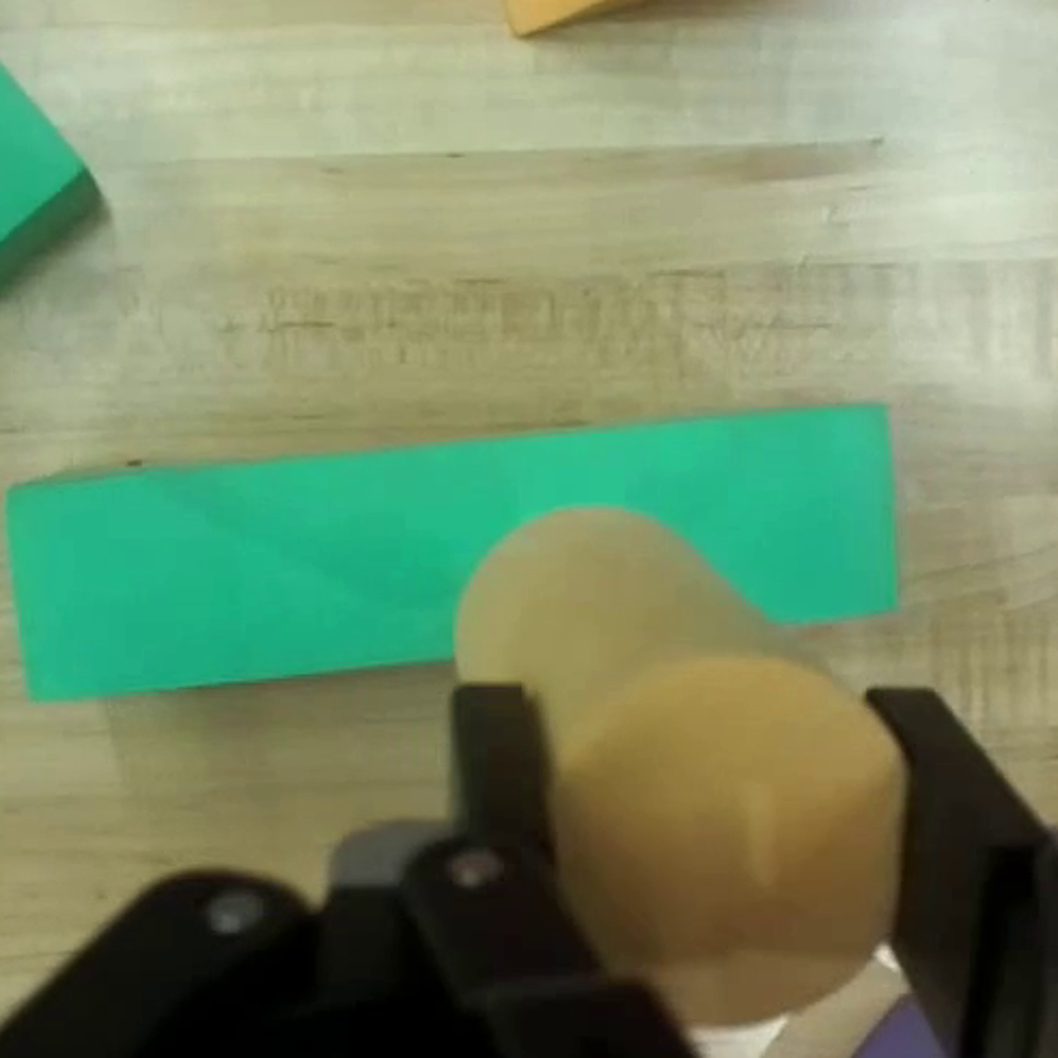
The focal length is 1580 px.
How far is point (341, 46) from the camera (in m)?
0.330
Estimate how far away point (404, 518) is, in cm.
26.5
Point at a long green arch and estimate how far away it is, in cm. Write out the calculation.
Position in the image: (248, 582)
Edges: (12, 593), (895, 504)
Apparent size = √((895 - 12)² + (593 - 504)²) = 887 px
Physical size ≈ 15.1 cm
Distance = focal length × physical size / apparent size = 1580 × 15.1 / 887 = 26.9 cm
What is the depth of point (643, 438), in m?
0.268
